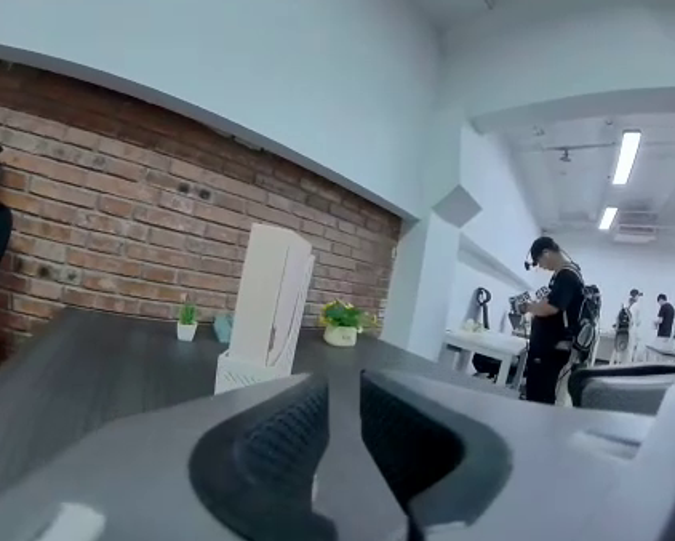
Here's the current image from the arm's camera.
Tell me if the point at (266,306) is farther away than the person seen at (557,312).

no

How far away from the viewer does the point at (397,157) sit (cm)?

Depth: 114.2 cm.

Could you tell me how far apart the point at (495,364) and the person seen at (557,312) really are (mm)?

About 1114 mm.

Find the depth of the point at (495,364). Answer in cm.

Maybe 214.9 cm.

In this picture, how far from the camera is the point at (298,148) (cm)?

Its depth is about 79.1 cm.

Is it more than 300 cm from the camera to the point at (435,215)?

no

